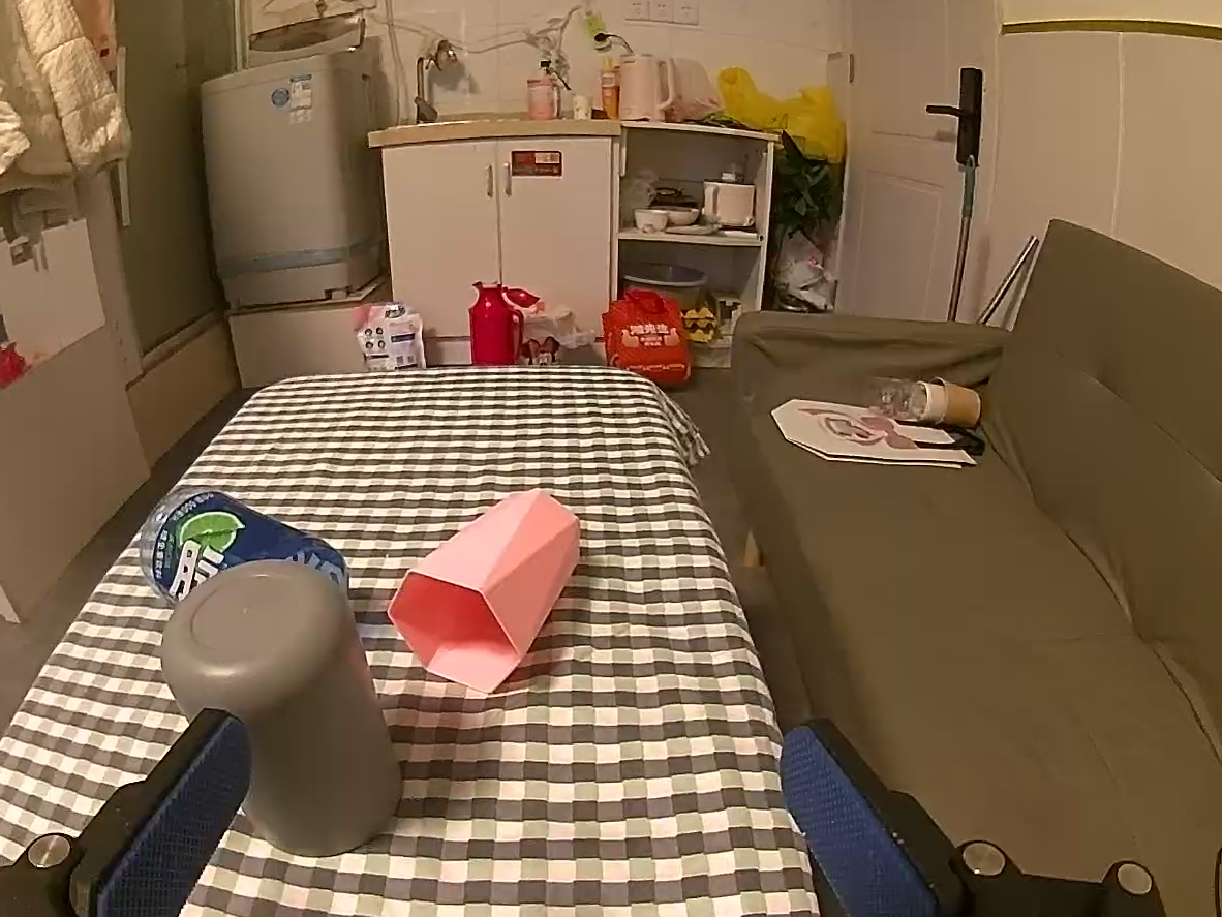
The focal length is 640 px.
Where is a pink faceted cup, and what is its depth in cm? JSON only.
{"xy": [489, 589], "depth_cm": 26.3}
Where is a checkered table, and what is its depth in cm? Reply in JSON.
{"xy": [520, 874], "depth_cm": 21.4}
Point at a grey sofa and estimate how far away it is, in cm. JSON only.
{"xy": [1037, 563], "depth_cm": 65.4}
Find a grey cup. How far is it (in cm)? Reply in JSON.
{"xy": [287, 708], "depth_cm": 17.6}
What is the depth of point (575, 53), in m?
1.76
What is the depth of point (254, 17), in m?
1.66
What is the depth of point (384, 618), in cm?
33.5
